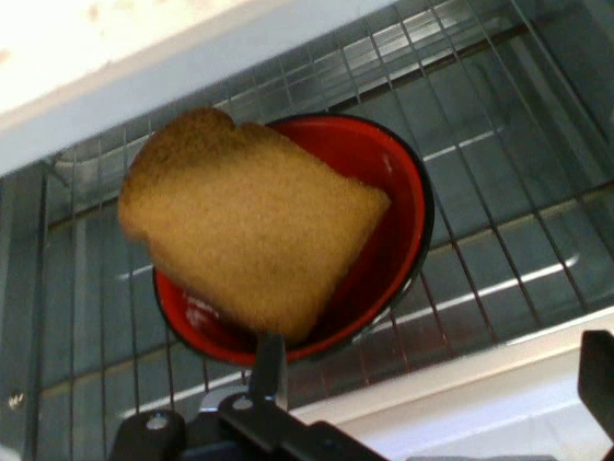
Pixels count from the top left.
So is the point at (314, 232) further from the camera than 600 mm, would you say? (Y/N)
N

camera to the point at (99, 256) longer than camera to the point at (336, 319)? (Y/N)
Y

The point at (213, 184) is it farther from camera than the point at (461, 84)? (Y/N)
N

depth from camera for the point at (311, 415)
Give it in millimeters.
377

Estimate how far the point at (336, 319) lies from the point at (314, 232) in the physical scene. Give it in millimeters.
50

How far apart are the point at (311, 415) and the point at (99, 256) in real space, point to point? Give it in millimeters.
237

